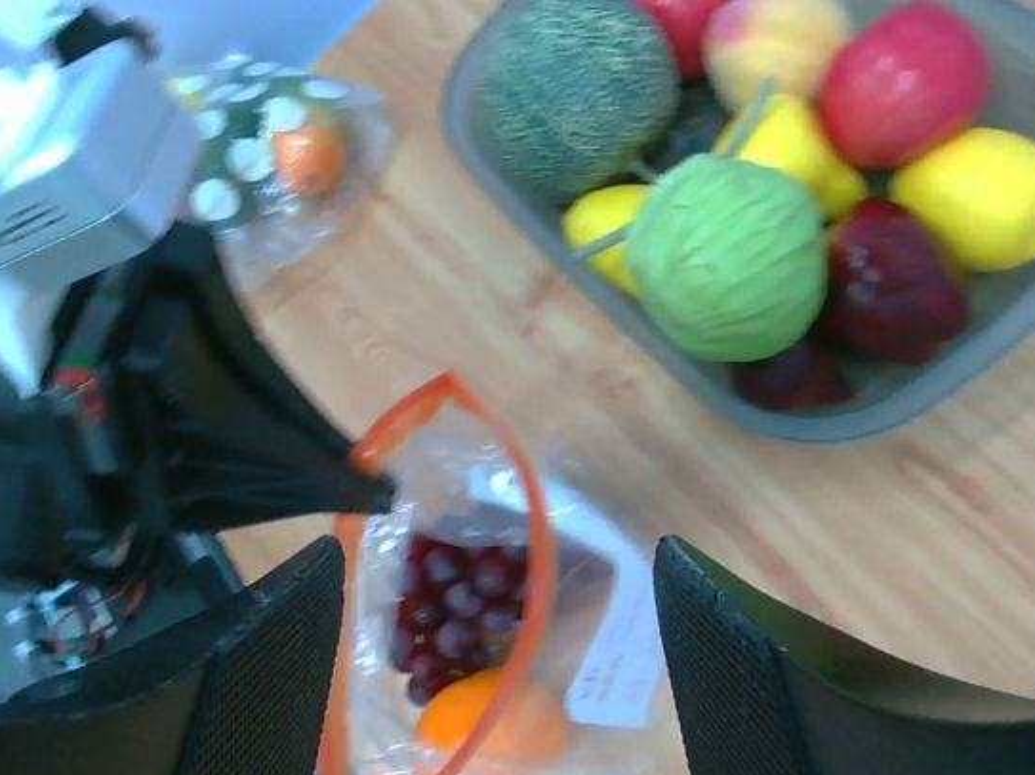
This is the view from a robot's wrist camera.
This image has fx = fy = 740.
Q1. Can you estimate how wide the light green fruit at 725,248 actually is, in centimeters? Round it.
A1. 9 centimeters

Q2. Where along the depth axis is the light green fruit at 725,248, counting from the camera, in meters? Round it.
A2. The camera is 0.31 meters from the light green fruit at 725,248.

